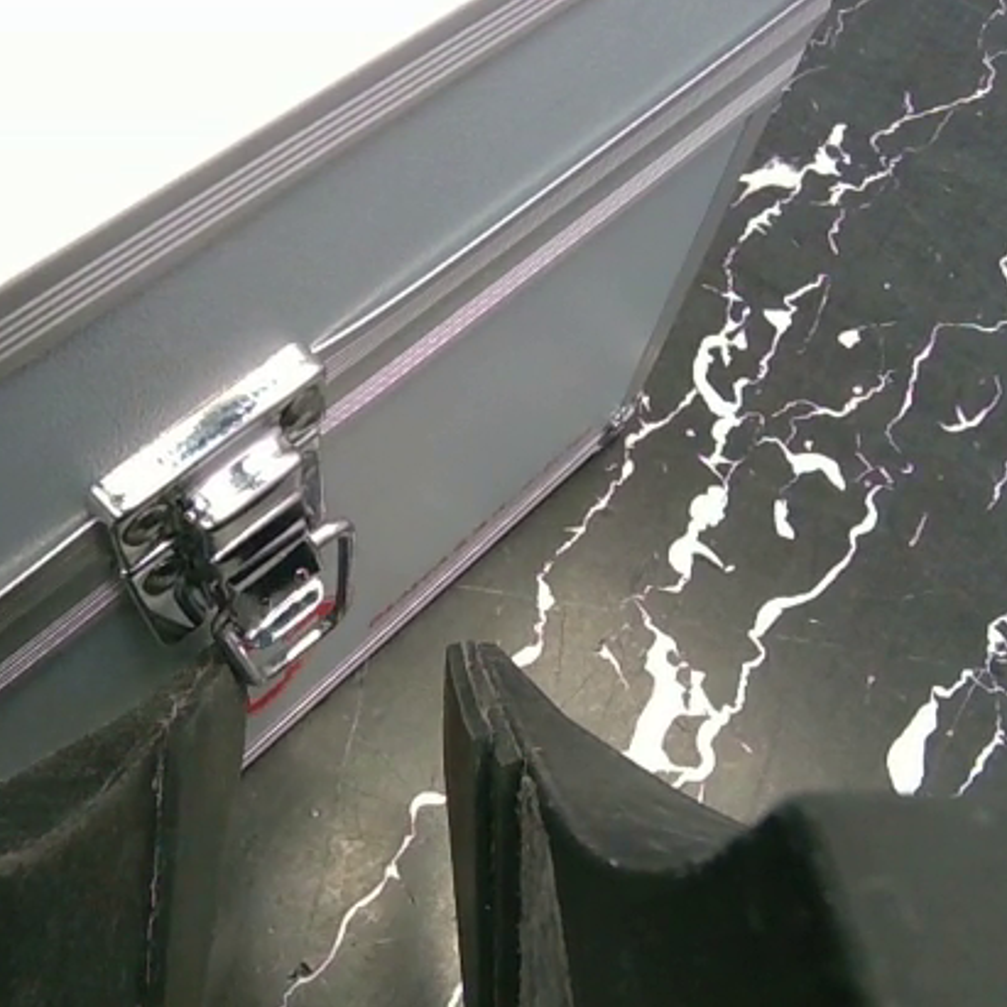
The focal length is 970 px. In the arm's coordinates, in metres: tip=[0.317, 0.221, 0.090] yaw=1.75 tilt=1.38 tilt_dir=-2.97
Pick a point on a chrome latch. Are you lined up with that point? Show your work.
Chrome latch: at (224, 540)
Where the gripper would land if it went straight down: (344, 784)
Offset right in the image ≈ -0.013 m
Offset up in the image ≈ -0.005 m, ignoring height (the point only appears above the landing spot because of the viewpoint)
Image right, in the arm's axes = (cos(yaw), sin(yaw)) = (cos(1.75), sin(1.75)) = (-0.178, 0.984)
Image up, in the arm's axes = (-sin(yaw), cos(yaw)) = (-0.984, -0.178)
Move = offset right × image right + offset up × image up = -0.013 × (-0.178, 0.984) + (-0.005) × (-0.984, -0.178) = (0.007, -0.012) m
Goal = tip + move = (0.317, 0.221) + (0.007, -0.012) = (0.324, 0.209) m
Length of the move = √(0.007² + (-0.012)²) = 0.014 m
Lined up (within 0.02 m)? 0.014 < 0.02, so yes
